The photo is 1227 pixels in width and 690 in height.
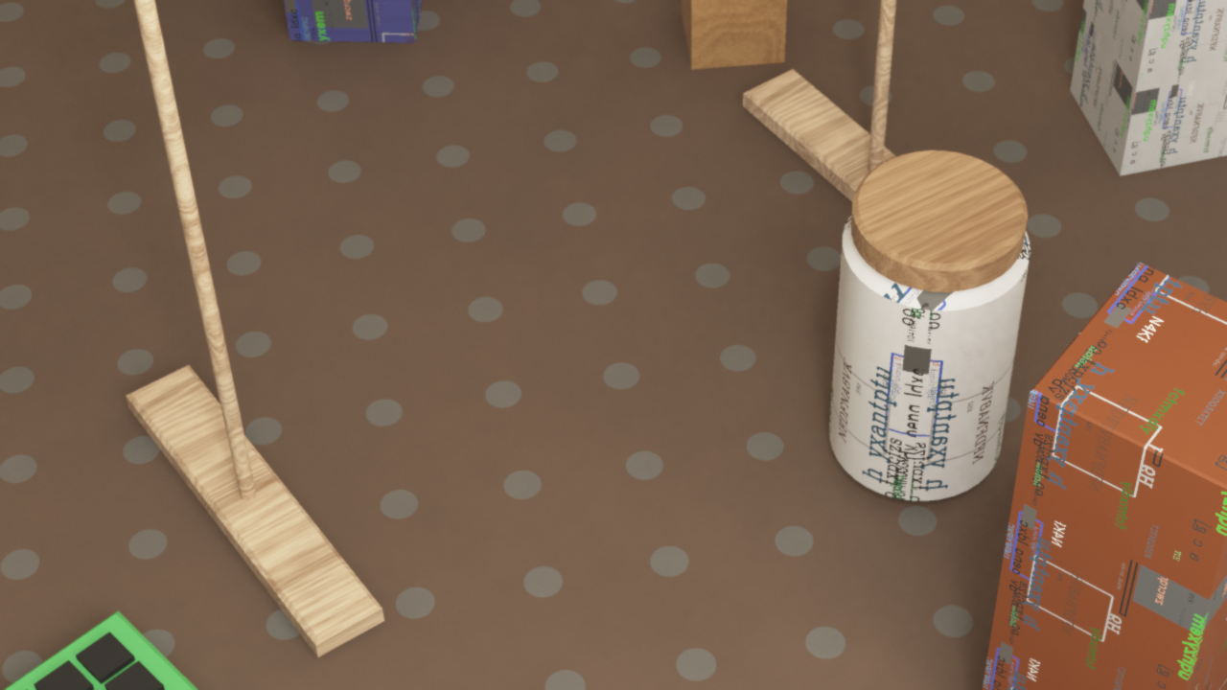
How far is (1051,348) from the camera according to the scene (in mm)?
1024

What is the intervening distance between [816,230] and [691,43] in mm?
127

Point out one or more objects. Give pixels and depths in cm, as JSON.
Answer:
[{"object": "jar", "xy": [927, 324], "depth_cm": 88.5}]

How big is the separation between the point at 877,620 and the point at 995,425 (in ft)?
0.303

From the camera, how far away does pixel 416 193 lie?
3.609 feet

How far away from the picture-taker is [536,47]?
117.0cm

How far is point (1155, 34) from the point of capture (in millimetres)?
1037

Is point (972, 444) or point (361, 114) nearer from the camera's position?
point (972, 444)

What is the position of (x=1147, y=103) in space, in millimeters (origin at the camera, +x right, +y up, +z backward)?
(241, 109, -1067)

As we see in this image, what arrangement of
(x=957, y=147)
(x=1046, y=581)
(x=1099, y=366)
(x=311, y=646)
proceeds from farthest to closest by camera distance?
(x=957, y=147) → (x=311, y=646) → (x=1046, y=581) → (x=1099, y=366)

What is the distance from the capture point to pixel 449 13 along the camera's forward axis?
118.9 centimetres

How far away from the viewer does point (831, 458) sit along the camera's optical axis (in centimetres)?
98.4

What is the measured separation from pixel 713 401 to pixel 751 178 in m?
0.140

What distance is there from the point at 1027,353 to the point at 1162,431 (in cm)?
29.8

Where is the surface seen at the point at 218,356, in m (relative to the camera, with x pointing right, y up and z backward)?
(-0.150, -0.004, -0.897)

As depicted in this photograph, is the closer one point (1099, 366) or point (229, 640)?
point (1099, 366)

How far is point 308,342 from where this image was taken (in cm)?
103.6

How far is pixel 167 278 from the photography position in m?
1.065
